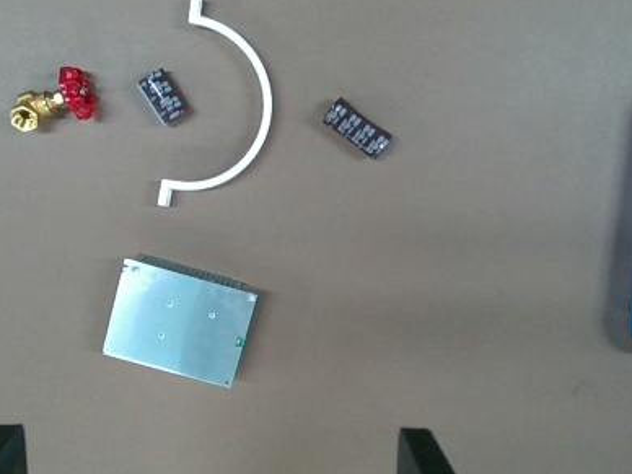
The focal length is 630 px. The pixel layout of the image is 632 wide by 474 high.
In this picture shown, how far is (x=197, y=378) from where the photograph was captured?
0.609 m

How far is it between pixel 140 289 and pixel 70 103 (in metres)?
0.184

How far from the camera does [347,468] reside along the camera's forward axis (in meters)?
0.674

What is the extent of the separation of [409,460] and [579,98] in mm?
567

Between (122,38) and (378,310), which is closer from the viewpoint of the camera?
(122,38)

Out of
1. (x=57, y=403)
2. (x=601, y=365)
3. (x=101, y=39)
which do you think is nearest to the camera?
(x=101, y=39)

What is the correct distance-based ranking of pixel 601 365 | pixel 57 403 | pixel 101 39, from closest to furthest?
pixel 101 39 < pixel 57 403 < pixel 601 365

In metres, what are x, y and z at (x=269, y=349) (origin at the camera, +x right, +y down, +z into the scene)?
(-0.048, 0.115, 0.646)

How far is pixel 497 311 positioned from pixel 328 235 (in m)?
0.189

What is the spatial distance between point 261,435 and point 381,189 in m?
0.283

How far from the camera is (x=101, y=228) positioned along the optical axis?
612mm

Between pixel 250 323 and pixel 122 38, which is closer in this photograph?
pixel 122 38

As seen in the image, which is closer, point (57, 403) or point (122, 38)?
point (122, 38)

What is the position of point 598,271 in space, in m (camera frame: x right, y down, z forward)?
(0.281, 0.034, 0.662)

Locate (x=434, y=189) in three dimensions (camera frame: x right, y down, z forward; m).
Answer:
(0.114, -0.047, 0.633)

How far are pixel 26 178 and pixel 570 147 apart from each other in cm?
53.4

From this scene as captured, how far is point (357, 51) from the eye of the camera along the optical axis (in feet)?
1.983

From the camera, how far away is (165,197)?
59.5cm

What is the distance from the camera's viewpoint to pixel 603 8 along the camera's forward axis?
618 millimetres

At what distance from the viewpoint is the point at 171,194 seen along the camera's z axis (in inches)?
24.08

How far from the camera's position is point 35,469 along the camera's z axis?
64.6cm

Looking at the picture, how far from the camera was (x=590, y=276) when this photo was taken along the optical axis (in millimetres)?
662

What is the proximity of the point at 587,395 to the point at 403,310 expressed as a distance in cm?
21.3
